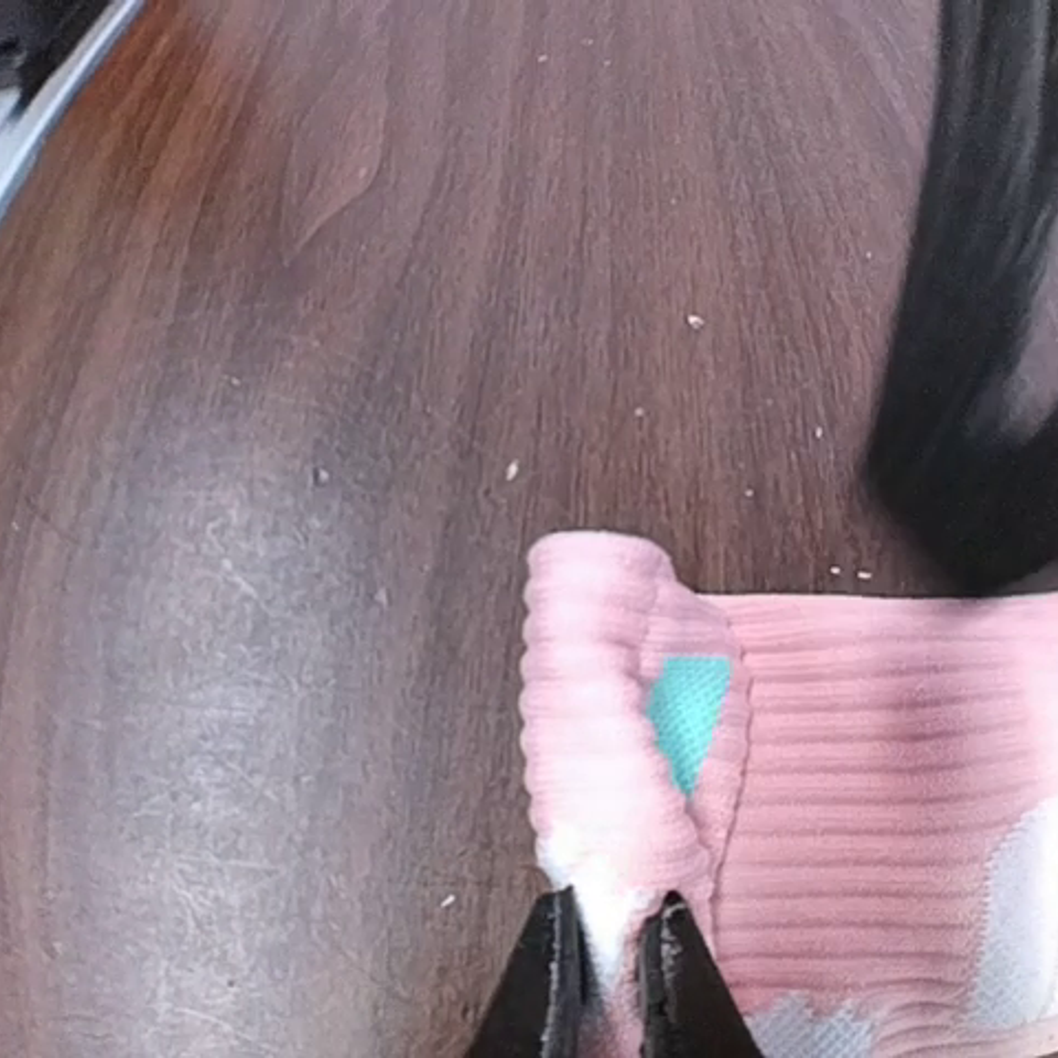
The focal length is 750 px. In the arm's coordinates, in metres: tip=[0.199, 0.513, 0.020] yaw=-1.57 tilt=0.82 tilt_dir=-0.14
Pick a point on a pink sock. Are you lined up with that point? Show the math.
Pink sock: at (953, 827)
Where the gripper would land if lowered vertically: (611, 924)
Error right in the picture ≈ 0.055 m
Error up in the picture ≈ 0.009 m
Picture right, in the arm's axes = (cos(yaw), sin(yaw)) = (cos(-1.57), sin(-1.57)) = (0.001, -1.000)
Picture up, in the arm's axes = (-sin(yaw), cos(yaw)) = (1.000, 0.001)
Move = error right × picture right + error up × picture up = 0.055 × (0.001, -1.000) + 0.009 × (1.000, 0.001) = (0.009, -0.055) m
Goal = tip + move = (0.199, 0.513) + (0.009, -0.055) = (0.208, 0.458) m
Length of the move = √(0.009² + (-0.055)²) = 0.056 m
Lined up (within 0.02 m)? 0.056 ≥ 0.02, so no
